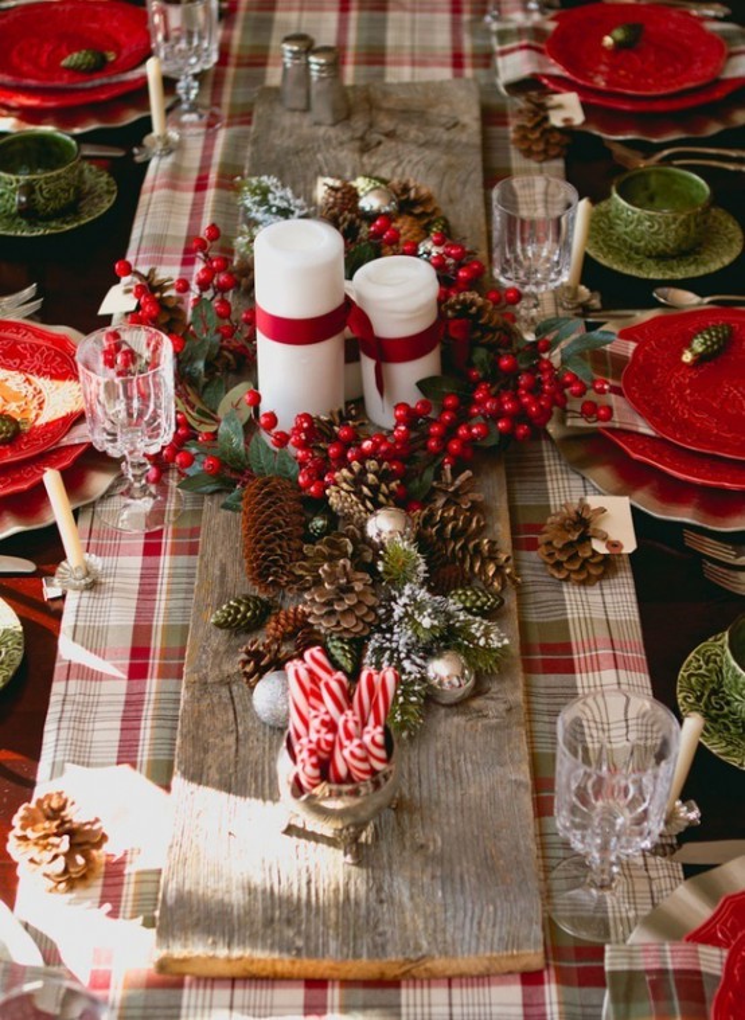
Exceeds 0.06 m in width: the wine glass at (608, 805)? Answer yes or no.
yes
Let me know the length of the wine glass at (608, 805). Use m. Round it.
0.2
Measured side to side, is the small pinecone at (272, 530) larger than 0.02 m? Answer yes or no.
yes
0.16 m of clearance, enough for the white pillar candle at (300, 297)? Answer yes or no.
yes
